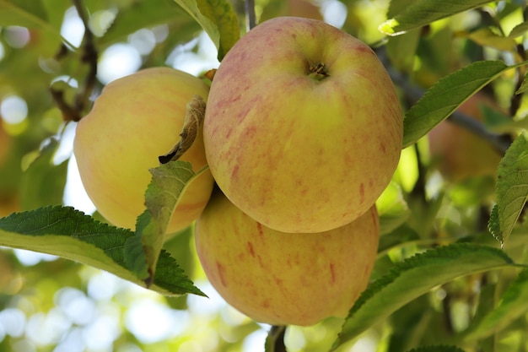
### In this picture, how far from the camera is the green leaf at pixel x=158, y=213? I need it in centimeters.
35.6

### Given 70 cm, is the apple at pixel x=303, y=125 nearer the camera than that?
yep

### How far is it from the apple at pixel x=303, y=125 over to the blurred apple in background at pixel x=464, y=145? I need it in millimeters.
341

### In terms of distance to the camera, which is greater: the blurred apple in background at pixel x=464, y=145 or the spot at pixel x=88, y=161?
blurred apple in background at pixel x=464, y=145

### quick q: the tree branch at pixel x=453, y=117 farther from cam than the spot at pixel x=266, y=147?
yep

